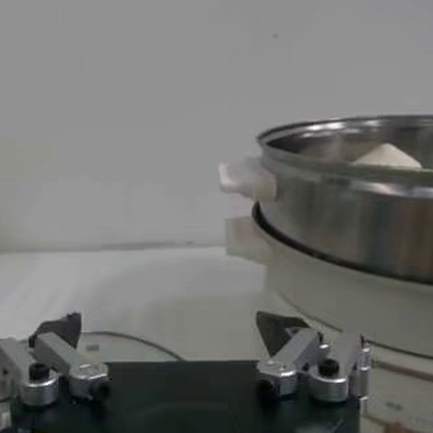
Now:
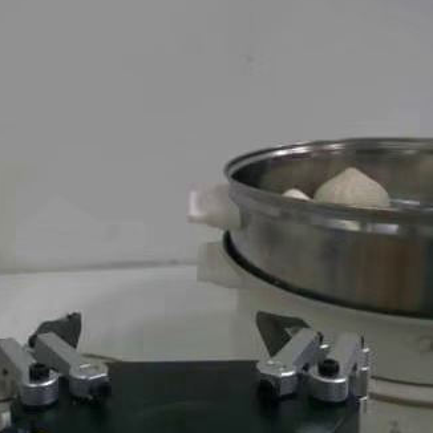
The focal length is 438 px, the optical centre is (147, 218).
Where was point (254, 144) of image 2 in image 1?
[276, 123]
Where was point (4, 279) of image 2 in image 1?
[15, 257]
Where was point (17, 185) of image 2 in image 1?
[31, 161]
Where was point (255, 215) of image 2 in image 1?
[293, 182]
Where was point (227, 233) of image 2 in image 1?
[257, 206]
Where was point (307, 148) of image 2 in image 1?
[342, 124]
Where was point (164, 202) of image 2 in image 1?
[181, 182]
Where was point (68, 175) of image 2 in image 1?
[83, 152]
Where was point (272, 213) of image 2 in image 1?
[312, 179]
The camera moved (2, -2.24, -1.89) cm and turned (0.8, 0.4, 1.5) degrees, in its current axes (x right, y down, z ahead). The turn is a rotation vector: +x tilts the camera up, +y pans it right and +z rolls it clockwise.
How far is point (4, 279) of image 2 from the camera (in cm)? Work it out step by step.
Match in image 1: (15, 257)
Lens distortion: small
With the camera's turn undone = (15, 257) rotated by (-0.8, -0.4, -1.5) degrees = (13, 267)
Disparity in y = 267 − 279 = -12 px
Pixels from centre = 267 − 218 = 49 px
Depth = (focal length × move down − pixels from centre × move ahead) / disparity = (438 × (-2.24) − 49 × (-1.89)) / (-12) = (-981.12 − (-92.61)) / (-12) = -888.51 / (-12) = 74.0 cm
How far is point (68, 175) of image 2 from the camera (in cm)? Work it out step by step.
Match in image 1: (83, 152)
Lens distortion: small
With the camera's turn undone = (83, 152) rotated by (-0.8, -0.4, -1.5) degrees = (78, 160)
Disparity in y = 160 − 175 = -15 px
Pixels from centre = 160 − 218 = -58 px
Depth = (focal length × move down − pixels from centre × move ahead) / disparity = (438 × (-2.24) − (-58) × (-1.89)) / (-15) = (-981.12 − 109.62) / (-15) = -1090.74 / (-15) = 72.7 cm
